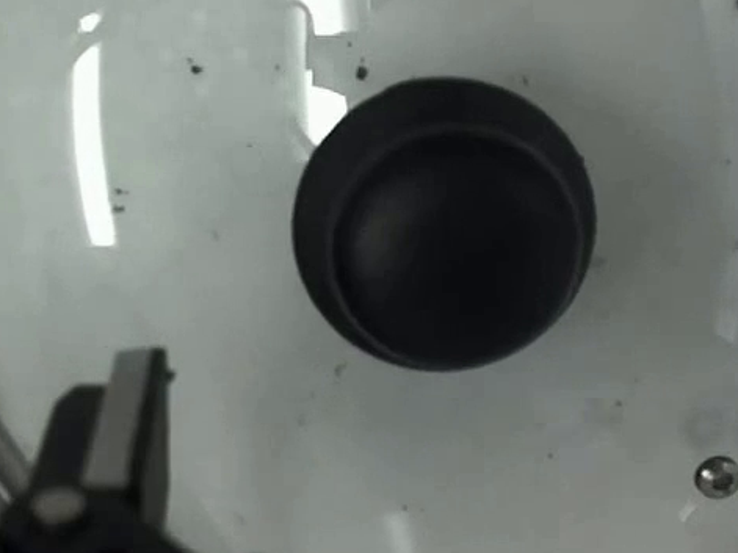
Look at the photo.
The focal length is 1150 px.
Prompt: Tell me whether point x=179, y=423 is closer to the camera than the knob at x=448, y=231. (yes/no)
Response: No.

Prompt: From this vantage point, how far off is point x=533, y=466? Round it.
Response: 28 centimetres.

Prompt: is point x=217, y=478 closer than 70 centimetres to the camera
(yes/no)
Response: Yes.

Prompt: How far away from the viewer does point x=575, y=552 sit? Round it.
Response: 29 centimetres.

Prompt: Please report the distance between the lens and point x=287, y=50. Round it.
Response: 26 centimetres.

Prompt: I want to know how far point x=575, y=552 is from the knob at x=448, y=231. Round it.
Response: 11 centimetres.

